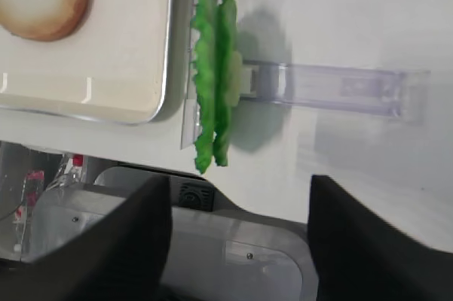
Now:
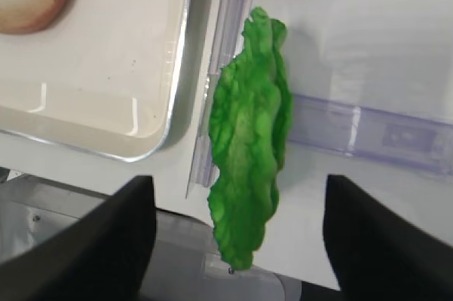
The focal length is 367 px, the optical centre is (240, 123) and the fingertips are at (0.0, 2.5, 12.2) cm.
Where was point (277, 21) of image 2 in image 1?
out of view
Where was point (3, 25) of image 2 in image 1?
[37, 34]
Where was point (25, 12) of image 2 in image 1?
[53, 22]
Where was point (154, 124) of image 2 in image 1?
[155, 99]
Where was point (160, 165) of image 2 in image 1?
[160, 133]
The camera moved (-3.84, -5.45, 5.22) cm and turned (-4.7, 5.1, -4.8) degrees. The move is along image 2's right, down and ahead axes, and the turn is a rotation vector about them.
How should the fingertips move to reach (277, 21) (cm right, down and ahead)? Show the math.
Same point in image 1: out of view, so can't triangulate
Depth ≈ 17.9 cm
Right of the camera = (x − centre x) × depth ÷ focal length = (277 − 240) × 17.9 ÷ 367 = 1.8 cm
Down from the camera = (y − centre y) × depth ÷ focal length = (21 − 123) × 17.9 ÷ 367 = -5.0 cm
From the fingertips = (right, down, depth) − fingertips = (1.8, -5.0, 17.9) − (0.0, 2.5, 12.2) = (1.8, -7.5, 5.7) cm
Is that point where the fingertips would close? no
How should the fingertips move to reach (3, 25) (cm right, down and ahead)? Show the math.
Same point in image 1: (37, 34)
Lens distortion: small
Without the rotation = (37, 34) rotated by (4.7, -5.1, 4.8) degrees = (-4, -24)
Parallax in y = -24 − 25 = -49 px
Pixels from centre = -24 − 123 = -147 px
Depth = (focal length × move down − pixels from centre × move ahead) ÷ parallax = (367 × (-5.45) − (-147) × 5.22) ÷ (-49) = (-2000.15 − (-767.34)) ÷ (-49) = -1232.81 ÷ (-49) = 25.2 cm
Right of the camera ≈ -16.1 cm
Down from the camera ≈ -6.6 cm
From the fingertips = (right, down, depth) − fingertips = (-16.1, -6.6, 25.2) − (0.0, 2.5, 12.2) = (-16.1, -9.1, 13.0) cm
Is that point where the fingertips would close? no
